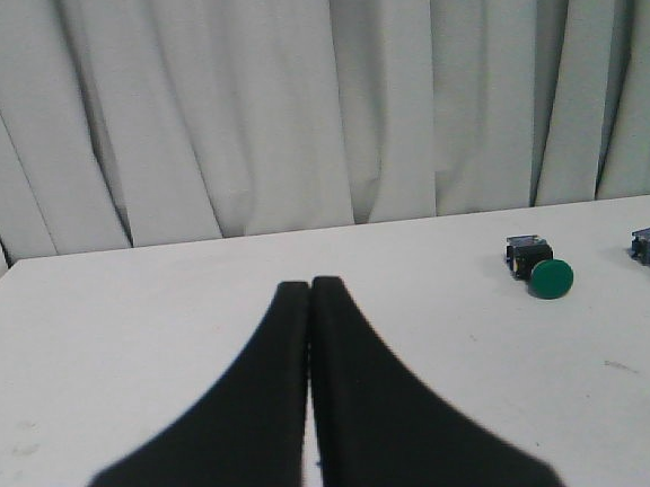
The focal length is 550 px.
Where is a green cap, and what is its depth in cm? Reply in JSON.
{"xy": [552, 275], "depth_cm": 50.3}
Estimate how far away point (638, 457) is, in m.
0.34
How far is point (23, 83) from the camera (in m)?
0.60
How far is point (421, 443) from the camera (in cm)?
6.4
